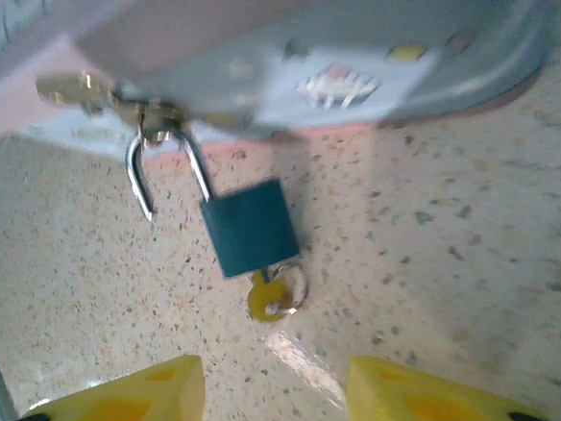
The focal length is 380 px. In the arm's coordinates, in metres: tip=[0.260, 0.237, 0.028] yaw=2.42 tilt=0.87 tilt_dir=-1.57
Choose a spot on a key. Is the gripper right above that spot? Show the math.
Key: pixel (268, 299)
Where the gripper would land: (323, 360)
Gap right in the image ≈ -0.018 m
Gap up in the image ≈ 0.017 m
Image right, in the arm's axes = (cos(yaw), sin(yaw)) = (cos(2.42), sin(2.42)) = (-0.751, 0.661)
Image up, in the arm's axes = (-sin(yaw), cos(yaw)) = (-0.661, -0.751)
Move = gap right × image right + gap up × image up = -0.018 × (-0.751, 0.661) + 0.017 × (-0.661, -0.751) = (0.002, -0.025) m
Goal = tip + move = (0.260, 0.237) + (0.002, -0.025) = (0.262, 0.212) m
Distance to move = √(0.002² + (-0.025)²) = 0.025 m
Lined up (within 0.02 m)? 0.025 ≥ 0.02, so no
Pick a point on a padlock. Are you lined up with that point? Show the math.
Padlock: pixel (248, 228)
Where the gripper would land: (323, 360)
Gap right in the image ≈ -0.012 m
Gap up in the image ≈ 0.038 m
Image right, in the arm's axes = (cos(yaw), sin(yaw)) = (cos(2.42), sin(2.42)) = (-0.751, 0.661)
Image up, in the arm's axes = (-sin(yaw), cos(yaw)) = (-0.661, -0.751)
Move = gap right × image right + gap up × image up = -0.012 × (-0.751, 0.661) + 0.038 × (-0.661, -0.751) = (-0.016, -0.036) m
Goal = tip + move = (0.260, 0.237) + (-0.016, -0.036) = (0.244, 0.201) m
Distance to move = √((-0.016)² + (-0.036)²) = 0.039 m
Lined up (within 0.02 m)? 0.039 ≥ 0.02, so no
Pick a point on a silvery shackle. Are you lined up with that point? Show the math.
Silvery shackle: pixel (167, 160)
Where the gripper would land: (323, 360)
Gap right in the image ≈ -0.077 m
Gap up in the image ≈ 0.079 m
Image right, in the arm's axes = (cos(yaw), sin(yaw)) = (cos(2.42), sin(2.42)) = (-0.751, 0.661)
Image up, in the arm's axes = (-sin(yaw), cos(yaw)) = (-0.661, -0.751)
Move = gap right × image right + gap up × image up = -0.077 × (-0.751, 0.661) + 0.079 × (-0.661, -0.751) = (0.006, -0.110) m
Goal = tip + move = (0.260, 0.237) + (0.006, -0.110) = (0.266, 0.127) m
Distance to move = √(0.006² + (-0.110)²) = 0.110 m
Lined up (within 0.02 m)? 0.110 ≥ 0.02, so no
